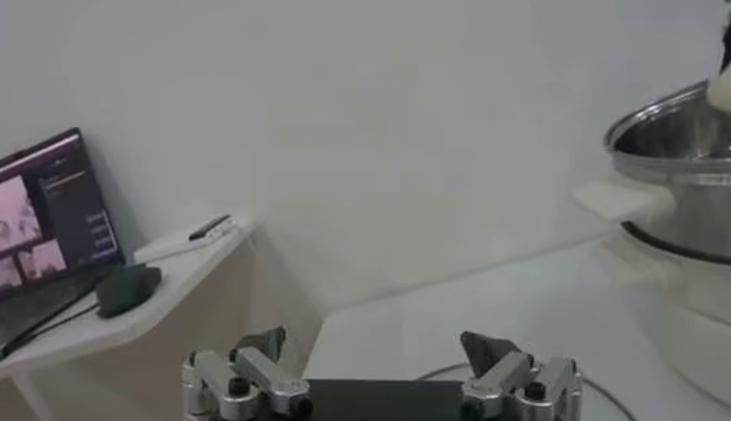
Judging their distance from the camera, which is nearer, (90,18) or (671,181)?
(671,181)

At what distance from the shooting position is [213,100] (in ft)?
2.41

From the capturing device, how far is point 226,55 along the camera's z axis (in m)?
0.71

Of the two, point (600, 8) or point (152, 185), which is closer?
point (600, 8)

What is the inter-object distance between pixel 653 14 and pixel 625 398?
494 millimetres

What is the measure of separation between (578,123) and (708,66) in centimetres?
17.2

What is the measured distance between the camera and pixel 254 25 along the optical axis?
0.69m

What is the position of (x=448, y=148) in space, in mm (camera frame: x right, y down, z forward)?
(127, -94, 695)

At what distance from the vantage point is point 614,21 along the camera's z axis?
2.013 feet

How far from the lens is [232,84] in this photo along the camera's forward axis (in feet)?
2.37

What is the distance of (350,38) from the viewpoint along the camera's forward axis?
675mm

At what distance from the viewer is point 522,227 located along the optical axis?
708 millimetres

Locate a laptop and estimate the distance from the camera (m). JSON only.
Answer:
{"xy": [29, 224], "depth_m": 0.810}

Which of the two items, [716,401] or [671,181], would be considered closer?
[671,181]

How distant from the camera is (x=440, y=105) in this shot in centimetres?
68.0

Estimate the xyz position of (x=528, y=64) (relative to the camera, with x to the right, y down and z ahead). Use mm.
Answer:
(230, -205, 645)

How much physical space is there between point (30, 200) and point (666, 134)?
976 millimetres

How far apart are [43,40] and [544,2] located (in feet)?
2.62
